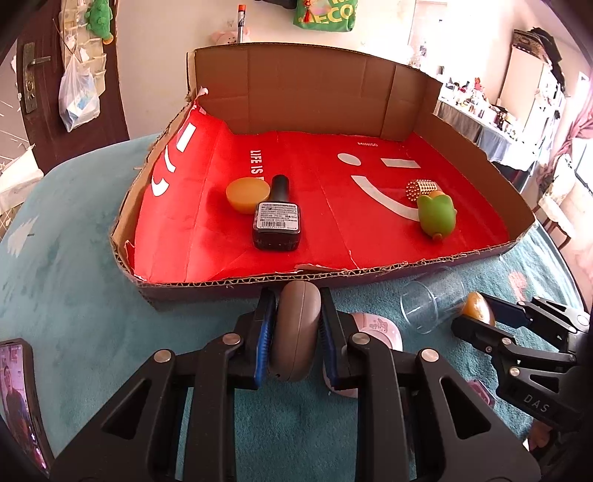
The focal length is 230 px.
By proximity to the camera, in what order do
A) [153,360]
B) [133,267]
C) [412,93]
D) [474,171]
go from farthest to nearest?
[412,93]
[474,171]
[133,267]
[153,360]

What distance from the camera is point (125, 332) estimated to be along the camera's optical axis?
11.3 centimetres

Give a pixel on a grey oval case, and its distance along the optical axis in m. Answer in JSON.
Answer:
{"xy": [296, 333], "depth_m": 0.090}

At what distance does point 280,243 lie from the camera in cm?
16.3

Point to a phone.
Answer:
(18, 400)

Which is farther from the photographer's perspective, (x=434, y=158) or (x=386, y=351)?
(x=434, y=158)

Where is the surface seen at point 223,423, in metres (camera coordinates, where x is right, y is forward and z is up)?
(-0.018, 0.042, -0.048)

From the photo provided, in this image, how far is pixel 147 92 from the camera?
35.62 inches

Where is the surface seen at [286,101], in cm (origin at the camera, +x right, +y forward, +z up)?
(-1.1, 28.0, 18.9)

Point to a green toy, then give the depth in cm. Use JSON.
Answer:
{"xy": [437, 217], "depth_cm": 18.1}

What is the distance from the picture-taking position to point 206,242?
157 millimetres

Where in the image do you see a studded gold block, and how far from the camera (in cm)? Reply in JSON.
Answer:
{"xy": [420, 189], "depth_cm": 21.5}

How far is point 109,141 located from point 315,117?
1.165m

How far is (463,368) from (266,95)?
367 millimetres

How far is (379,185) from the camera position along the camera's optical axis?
24.4cm

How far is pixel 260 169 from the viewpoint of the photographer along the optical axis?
0.795ft

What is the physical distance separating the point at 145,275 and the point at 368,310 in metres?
0.144

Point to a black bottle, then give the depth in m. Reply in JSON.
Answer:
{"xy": [277, 219], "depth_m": 0.163}

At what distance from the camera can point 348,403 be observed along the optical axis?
0.103m

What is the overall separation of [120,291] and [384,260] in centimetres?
20.7

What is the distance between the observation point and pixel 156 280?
0.117 m

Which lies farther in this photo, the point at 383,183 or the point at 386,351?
the point at 383,183

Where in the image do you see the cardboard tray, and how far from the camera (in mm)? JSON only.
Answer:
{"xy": [259, 283], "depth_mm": 110}
